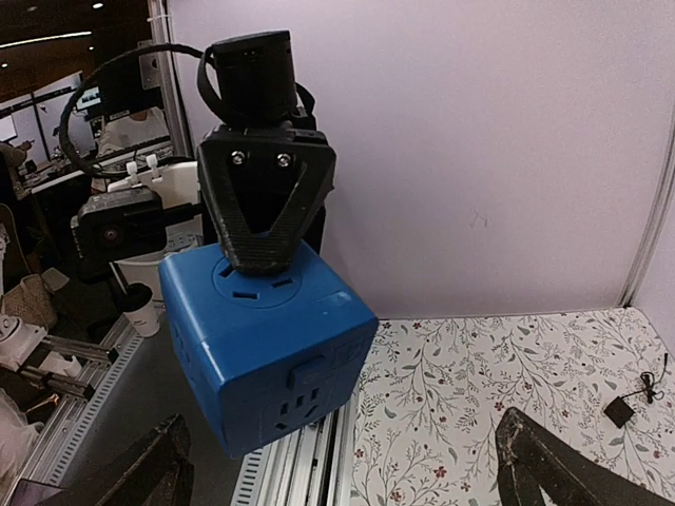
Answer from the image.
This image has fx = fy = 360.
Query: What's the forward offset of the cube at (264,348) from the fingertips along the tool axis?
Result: 1.5 centimetres
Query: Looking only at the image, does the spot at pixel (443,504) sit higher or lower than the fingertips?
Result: lower
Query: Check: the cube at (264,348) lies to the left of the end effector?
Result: yes
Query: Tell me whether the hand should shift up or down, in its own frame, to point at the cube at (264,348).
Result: up
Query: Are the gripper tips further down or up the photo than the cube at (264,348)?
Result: down
